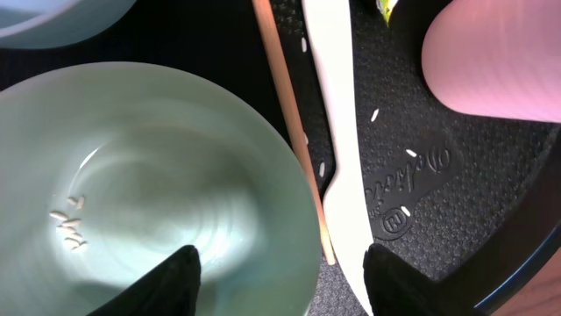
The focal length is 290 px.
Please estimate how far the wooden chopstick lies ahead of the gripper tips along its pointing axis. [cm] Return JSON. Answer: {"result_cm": 6.0}
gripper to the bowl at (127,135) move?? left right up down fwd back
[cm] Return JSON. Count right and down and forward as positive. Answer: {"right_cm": -5.7, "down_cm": -3.3, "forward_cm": 2.8}
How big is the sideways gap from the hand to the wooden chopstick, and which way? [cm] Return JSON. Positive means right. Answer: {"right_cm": 0.6}
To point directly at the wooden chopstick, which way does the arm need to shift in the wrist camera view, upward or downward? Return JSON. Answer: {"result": "up"}
